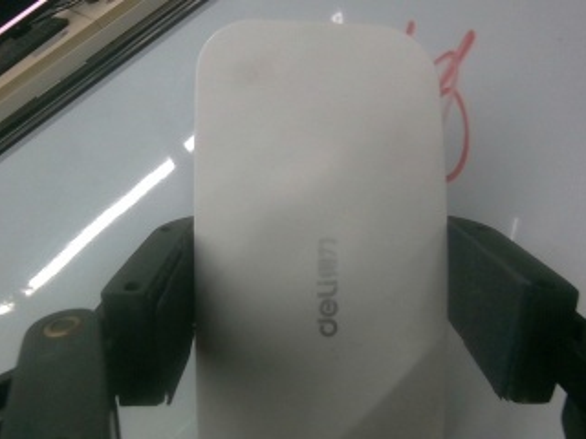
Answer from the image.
<question>Is it the case that point (546, 160) is closer to the camera than point (275, 339)? (Y/N)</question>
<answer>N</answer>
<question>Now determine: point (347, 319) or point (537, 381), which is farther from the camera?</question>
<answer>Point (347, 319) is deeper.</answer>
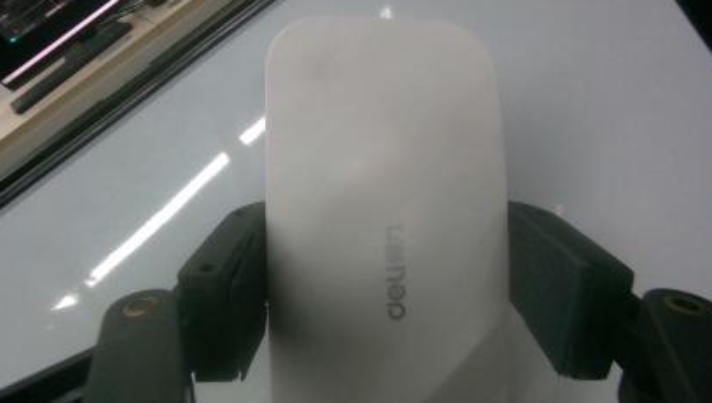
<question>Is it the case that point (89, 98) is closer to the camera than point (388, 344)? (Y/N)</question>
<answer>N</answer>
<question>Now determine: point (157, 34) or point (349, 121), which is farther from the camera?</question>
<answer>Point (157, 34) is deeper.</answer>
